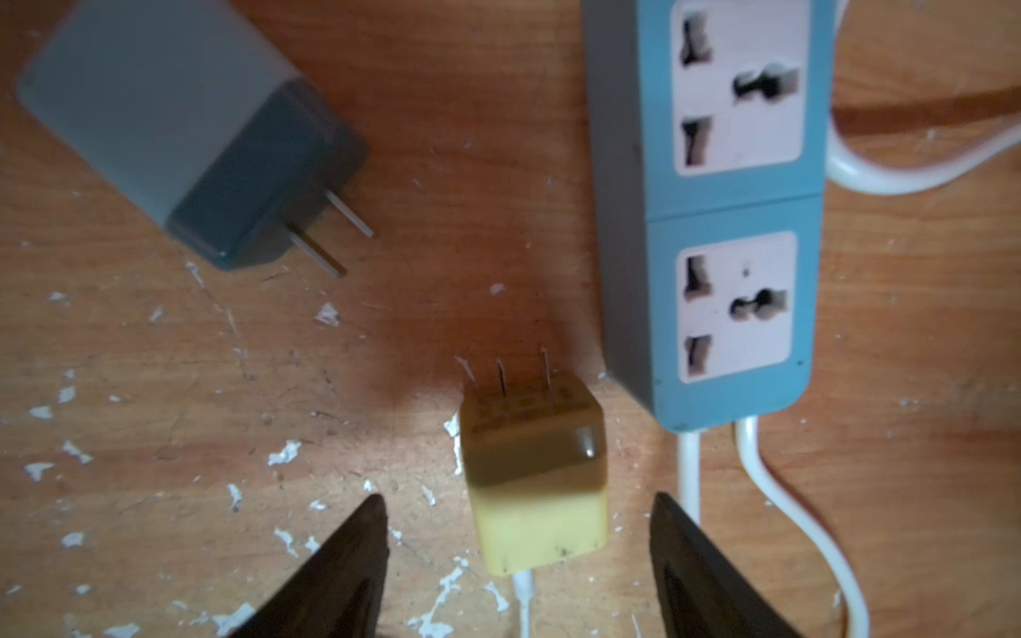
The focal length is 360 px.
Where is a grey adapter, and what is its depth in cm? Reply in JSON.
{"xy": [161, 87], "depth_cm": 6.7}
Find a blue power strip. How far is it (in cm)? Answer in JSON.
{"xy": [707, 107], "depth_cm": 8.2}
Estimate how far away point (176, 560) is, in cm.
11.3
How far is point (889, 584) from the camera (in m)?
0.178
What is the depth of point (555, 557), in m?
0.107
